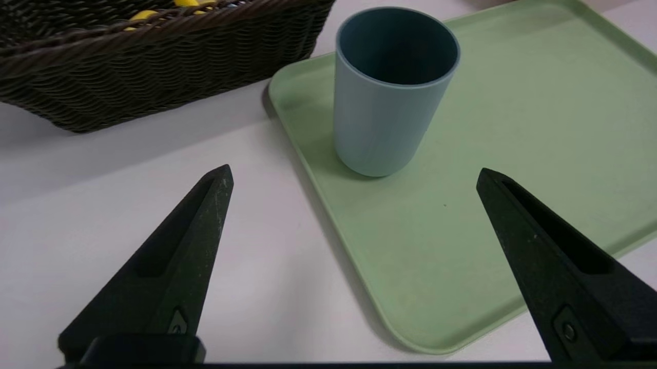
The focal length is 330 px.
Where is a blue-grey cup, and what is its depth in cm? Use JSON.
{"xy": [398, 55], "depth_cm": 23.1}
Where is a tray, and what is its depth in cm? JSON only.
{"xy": [546, 114], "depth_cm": 30.9}
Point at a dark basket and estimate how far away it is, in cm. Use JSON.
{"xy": [94, 75], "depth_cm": 22.6}
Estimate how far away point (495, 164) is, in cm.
27.9
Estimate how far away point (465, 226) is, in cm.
25.0
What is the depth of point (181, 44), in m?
0.231
